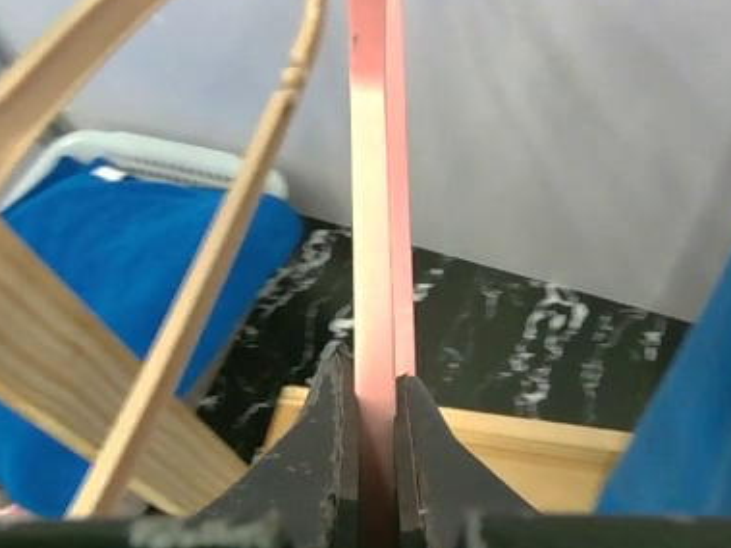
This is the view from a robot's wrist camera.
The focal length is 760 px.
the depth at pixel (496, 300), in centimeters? about 66.7 centimeters
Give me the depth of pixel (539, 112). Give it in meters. about 0.494 meters
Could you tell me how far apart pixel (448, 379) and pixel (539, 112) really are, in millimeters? about 244 millimeters
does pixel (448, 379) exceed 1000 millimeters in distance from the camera no
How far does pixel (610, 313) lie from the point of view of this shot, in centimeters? about 63.7 centimeters
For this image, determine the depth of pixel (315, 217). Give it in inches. about 29.5 inches
